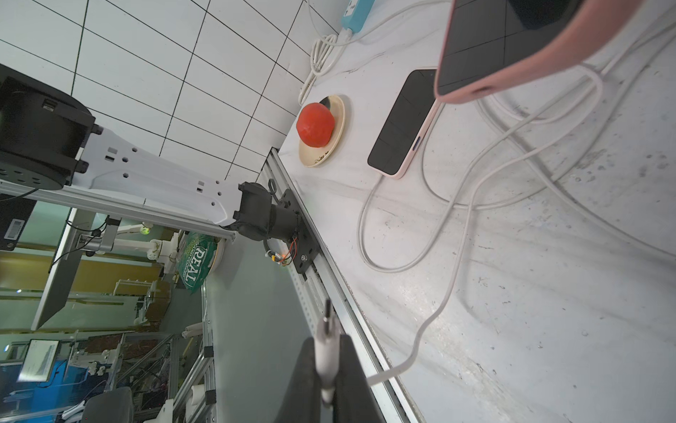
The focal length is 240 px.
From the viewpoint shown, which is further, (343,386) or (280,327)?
(280,327)

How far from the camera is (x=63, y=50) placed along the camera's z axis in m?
0.43

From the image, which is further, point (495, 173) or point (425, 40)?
point (425, 40)

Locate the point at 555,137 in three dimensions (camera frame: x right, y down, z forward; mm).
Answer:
(202, -65, 233)

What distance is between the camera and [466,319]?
0.818ft

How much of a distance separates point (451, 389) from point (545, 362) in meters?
0.09

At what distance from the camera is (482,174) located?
0.895ft

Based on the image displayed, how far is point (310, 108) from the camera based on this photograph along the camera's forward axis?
0.48 m

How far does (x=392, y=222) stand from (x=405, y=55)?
0.877 feet

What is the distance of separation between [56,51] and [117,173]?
40.4cm

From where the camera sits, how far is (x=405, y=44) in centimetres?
41.3

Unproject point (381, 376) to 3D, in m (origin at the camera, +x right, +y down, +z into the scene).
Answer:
(0.052, 0.186, 0.294)

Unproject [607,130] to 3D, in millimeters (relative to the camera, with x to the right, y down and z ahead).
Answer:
(223, -63, 209)

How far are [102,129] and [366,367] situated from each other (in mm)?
411

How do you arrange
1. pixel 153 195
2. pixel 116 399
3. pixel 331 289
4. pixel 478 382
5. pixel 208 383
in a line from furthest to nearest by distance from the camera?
pixel 116 399, pixel 208 383, pixel 331 289, pixel 153 195, pixel 478 382

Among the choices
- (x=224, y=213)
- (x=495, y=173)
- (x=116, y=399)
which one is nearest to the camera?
(x=495, y=173)

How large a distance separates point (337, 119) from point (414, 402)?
0.44m

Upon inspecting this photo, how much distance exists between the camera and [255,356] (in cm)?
51.7

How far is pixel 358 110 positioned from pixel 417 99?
13.6 cm

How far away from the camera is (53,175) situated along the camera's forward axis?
0.23 metres

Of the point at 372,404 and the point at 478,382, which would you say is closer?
the point at 372,404

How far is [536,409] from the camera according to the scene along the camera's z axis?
200 millimetres

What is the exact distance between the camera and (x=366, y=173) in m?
0.41
